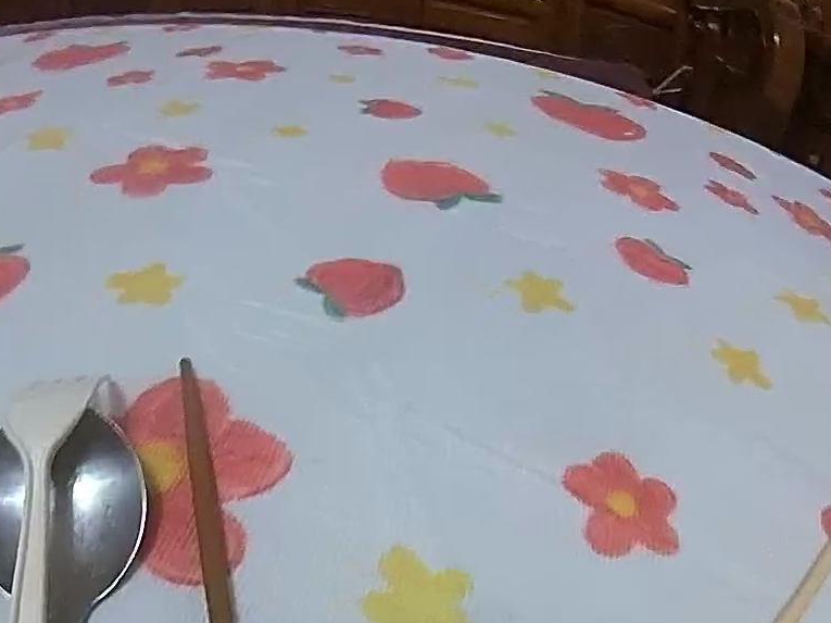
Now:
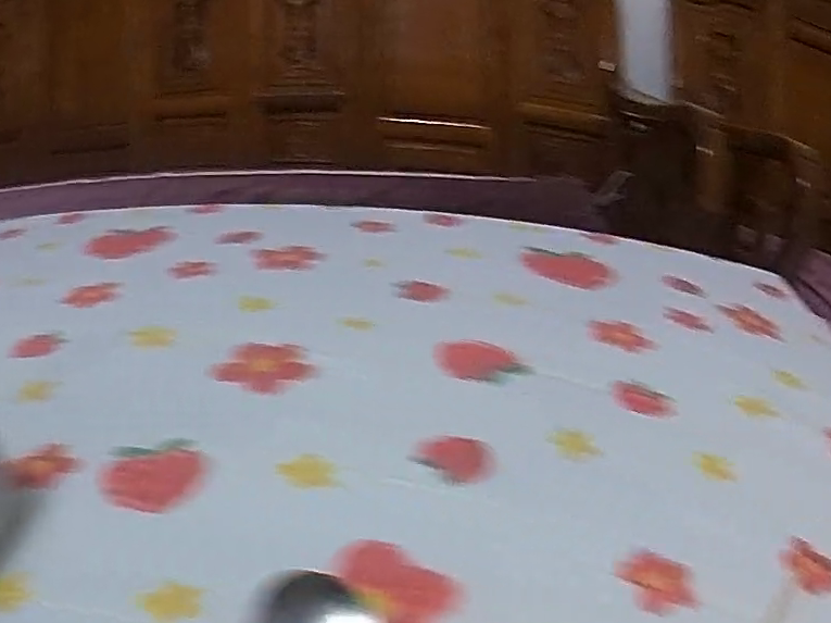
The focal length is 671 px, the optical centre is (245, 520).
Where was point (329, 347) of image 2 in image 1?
[244, 152]
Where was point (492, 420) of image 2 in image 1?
[425, 247]
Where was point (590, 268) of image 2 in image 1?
[618, 122]
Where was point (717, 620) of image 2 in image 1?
[703, 583]
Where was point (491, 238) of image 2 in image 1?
[501, 76]
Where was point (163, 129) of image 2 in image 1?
out of view
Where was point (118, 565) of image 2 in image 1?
out of view
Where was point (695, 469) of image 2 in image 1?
[711, 359]
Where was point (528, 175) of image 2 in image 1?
[581, 56]
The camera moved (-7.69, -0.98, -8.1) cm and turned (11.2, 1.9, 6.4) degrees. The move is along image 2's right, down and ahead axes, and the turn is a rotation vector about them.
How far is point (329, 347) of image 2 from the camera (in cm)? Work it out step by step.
In image 1: (244, 152)
Lens distortion: too large to triangulate
Depth by eye ≈ 39.0 cm
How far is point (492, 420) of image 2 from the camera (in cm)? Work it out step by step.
In image 1: (425, 247)
Lens distortion: too large to triangulate
Depth by eye ≈ 32.6 cm
